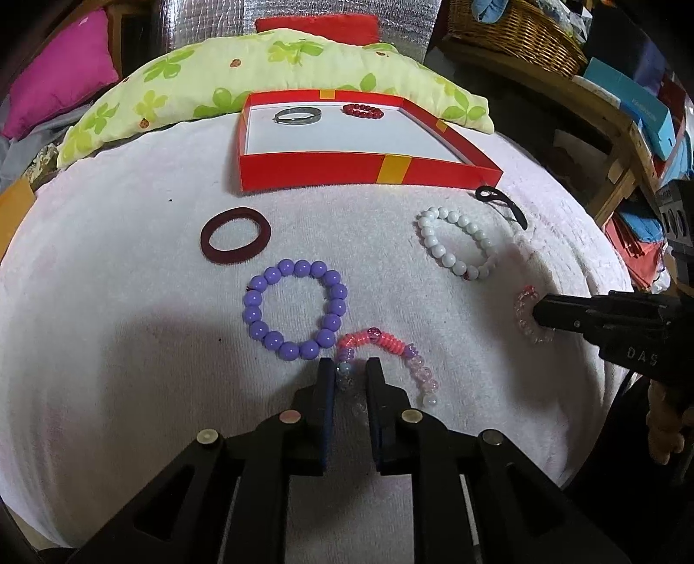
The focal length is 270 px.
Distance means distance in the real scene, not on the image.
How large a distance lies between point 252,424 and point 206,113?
0.438 meters

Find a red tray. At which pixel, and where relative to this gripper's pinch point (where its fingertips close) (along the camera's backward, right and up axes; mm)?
(369, 171), offset (-71, 19, 139)

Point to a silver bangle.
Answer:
(299, 116)

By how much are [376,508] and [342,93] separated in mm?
498

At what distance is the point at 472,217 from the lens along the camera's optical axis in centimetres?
21.2

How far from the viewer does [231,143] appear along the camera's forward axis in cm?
24.6

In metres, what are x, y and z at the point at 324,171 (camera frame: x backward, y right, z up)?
(-0.192, -0.018, 0.099)

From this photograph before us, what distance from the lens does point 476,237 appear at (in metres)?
0.194

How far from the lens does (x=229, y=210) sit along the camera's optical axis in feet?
0.560

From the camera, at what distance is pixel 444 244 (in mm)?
183

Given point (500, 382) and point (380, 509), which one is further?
point (500, 382)

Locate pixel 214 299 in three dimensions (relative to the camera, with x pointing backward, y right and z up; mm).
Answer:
(-134, -73, -1)

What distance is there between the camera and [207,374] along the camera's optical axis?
4.41 inches

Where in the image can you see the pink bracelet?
(385, 343)

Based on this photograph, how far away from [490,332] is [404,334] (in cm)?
5.9

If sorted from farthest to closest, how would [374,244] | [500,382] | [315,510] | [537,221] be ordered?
[537,221] > [374,244] > [500,382] > [315,510]

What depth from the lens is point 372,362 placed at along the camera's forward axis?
116 millimetres

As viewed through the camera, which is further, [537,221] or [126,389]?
[537,221]

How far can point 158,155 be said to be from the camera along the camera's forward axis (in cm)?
22.7

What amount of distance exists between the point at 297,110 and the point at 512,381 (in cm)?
39.5

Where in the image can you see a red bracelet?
(362, 111)

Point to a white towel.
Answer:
(109, 304)
